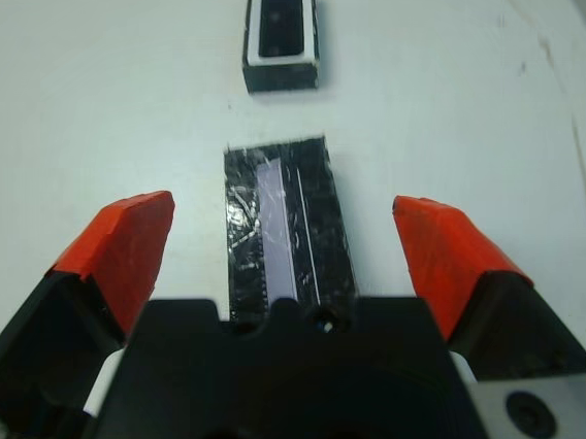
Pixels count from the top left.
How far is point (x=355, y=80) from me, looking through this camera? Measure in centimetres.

21.5 centimetres

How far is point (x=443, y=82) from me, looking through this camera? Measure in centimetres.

21.3 centimetres

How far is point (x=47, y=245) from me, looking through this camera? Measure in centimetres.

16.3 centimetres

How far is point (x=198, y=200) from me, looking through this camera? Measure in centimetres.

17.6 centimetres

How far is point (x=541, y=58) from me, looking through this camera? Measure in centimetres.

22.3 centimetres

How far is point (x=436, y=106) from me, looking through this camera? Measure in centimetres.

20.4 centimetres

